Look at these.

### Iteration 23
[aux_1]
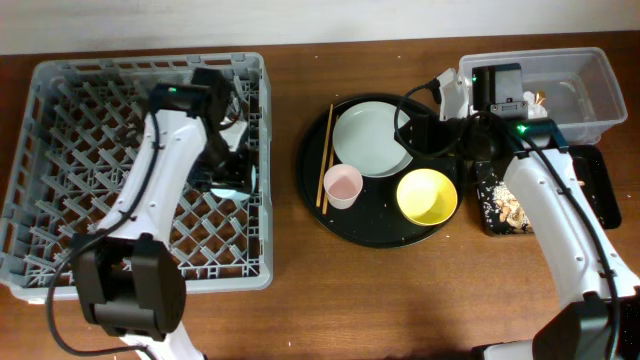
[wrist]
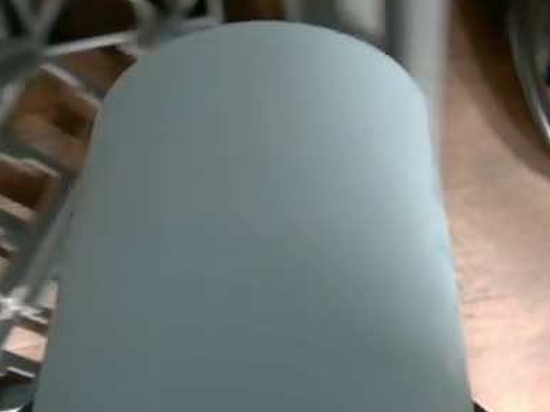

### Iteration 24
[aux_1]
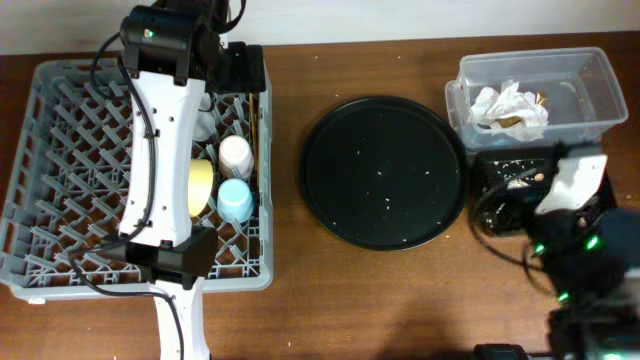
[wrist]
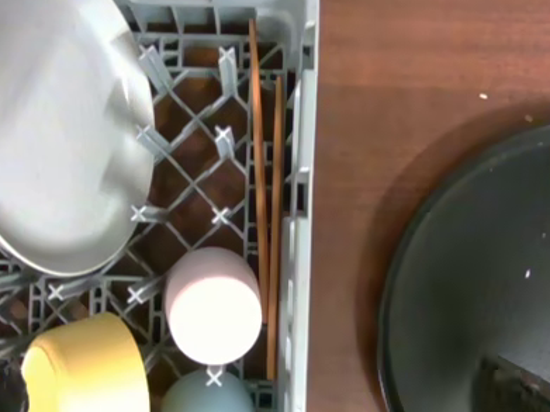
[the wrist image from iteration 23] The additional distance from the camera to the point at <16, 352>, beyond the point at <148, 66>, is 0.15 m.
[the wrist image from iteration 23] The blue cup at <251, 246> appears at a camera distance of 0.06 m.
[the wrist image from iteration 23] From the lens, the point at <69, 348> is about 0.06 m away.
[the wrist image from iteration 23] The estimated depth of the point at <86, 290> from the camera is 0.07 m.
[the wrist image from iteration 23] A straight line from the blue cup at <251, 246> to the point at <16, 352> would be 0.24 m long.
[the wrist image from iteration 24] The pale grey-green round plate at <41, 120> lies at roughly 0.27 m from the camera.
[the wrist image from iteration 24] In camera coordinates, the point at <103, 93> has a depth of 0.33 m.
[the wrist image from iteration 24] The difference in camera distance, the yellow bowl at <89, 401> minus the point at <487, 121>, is -0.14 m.
